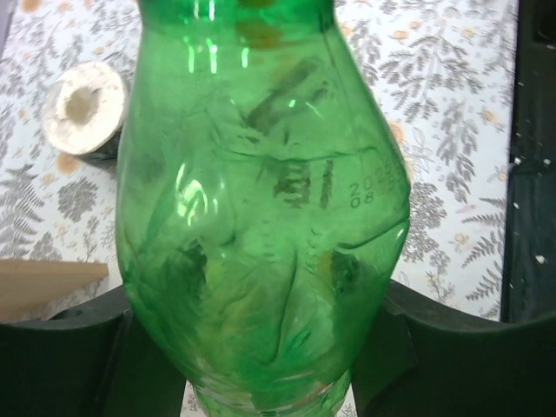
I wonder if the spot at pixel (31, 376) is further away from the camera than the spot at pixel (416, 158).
No
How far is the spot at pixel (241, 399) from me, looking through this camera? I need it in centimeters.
Depth: 8.5 centimetres.
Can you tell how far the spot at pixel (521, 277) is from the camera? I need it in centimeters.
Roughly 31.0 centimetres.
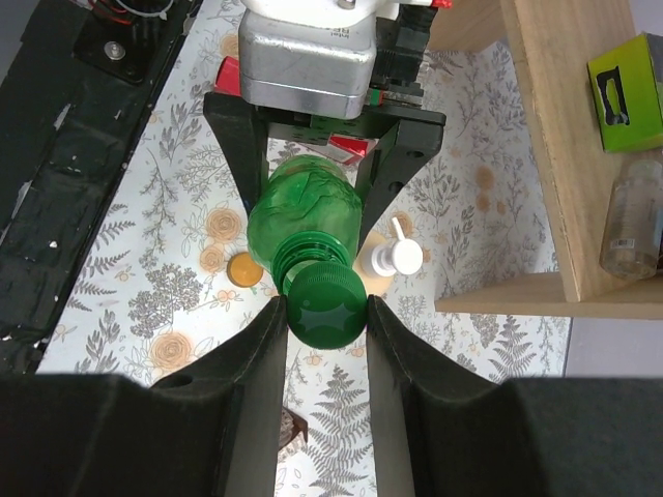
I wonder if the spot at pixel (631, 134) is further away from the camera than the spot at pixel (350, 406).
No
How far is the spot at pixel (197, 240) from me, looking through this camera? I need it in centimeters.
Depth: 44.7 centimetres.
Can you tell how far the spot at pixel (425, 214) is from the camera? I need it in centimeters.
Roughly 57.9 centimetres.
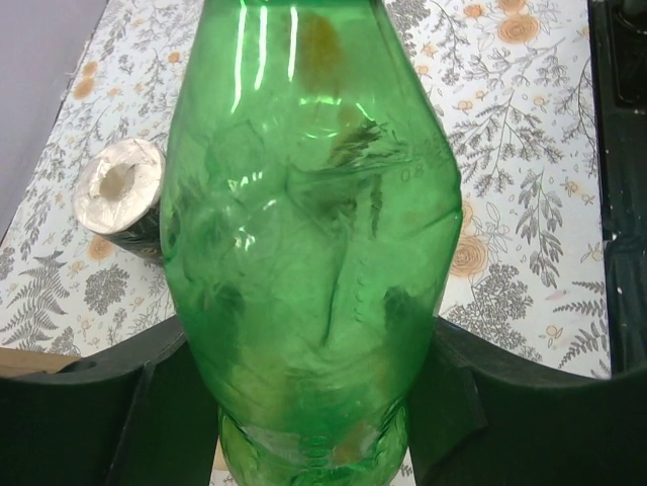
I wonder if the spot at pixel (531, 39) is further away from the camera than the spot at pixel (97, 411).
Yes
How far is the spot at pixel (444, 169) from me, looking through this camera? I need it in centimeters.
Depth: 7.3 centimetres.
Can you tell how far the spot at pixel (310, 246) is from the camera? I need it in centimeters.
Roughly 6.3 centimetres.
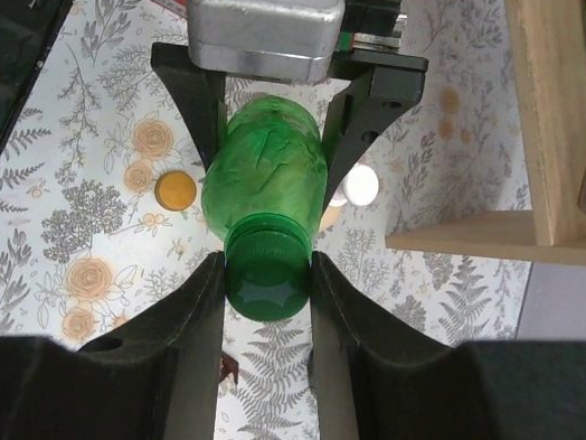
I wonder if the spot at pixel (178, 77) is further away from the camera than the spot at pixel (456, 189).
No
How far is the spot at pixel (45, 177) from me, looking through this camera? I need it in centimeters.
Depth: 38.3 centimetres.
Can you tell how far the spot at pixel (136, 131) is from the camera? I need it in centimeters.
Roughly 42.0 centimetres.
